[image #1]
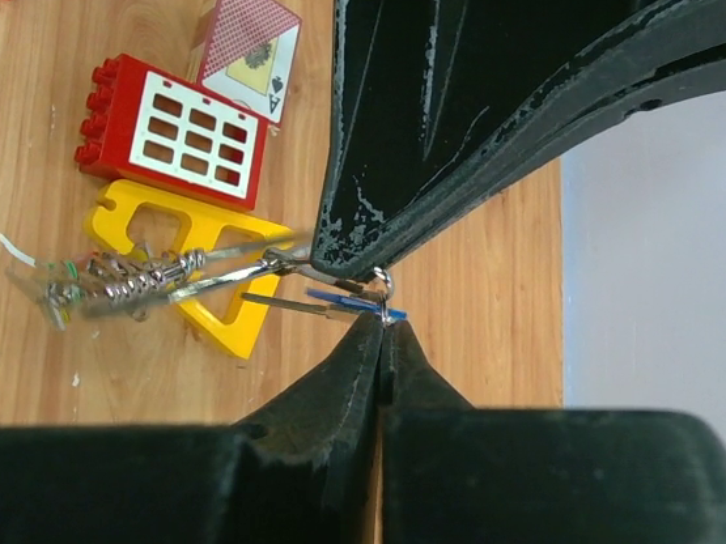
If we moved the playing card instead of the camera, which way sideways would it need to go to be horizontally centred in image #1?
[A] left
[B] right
B
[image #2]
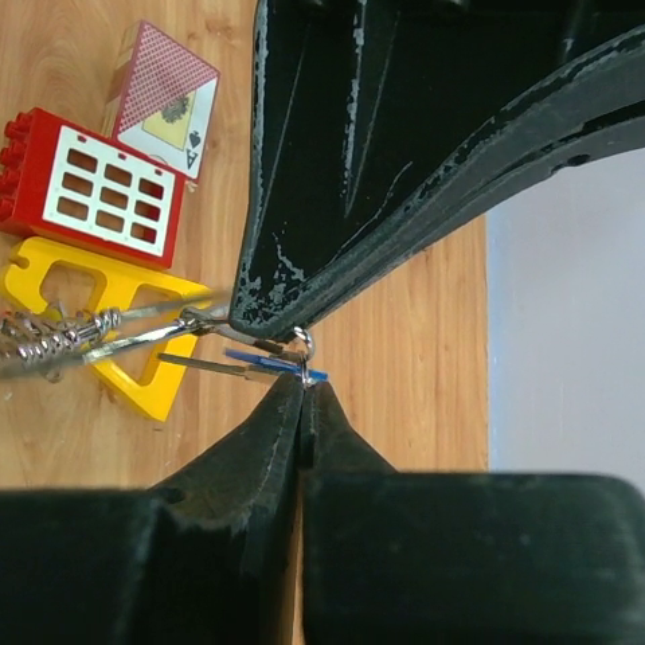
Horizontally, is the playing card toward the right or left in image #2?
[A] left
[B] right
A
